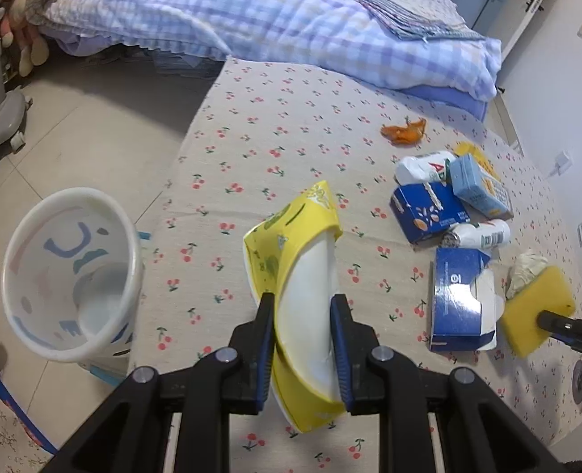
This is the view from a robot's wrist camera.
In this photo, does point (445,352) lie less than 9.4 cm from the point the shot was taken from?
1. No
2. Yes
1
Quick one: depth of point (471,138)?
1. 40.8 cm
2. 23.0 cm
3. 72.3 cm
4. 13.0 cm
1
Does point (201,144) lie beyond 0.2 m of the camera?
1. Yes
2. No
1
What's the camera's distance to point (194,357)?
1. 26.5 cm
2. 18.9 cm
2
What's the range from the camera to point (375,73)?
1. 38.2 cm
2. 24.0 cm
1
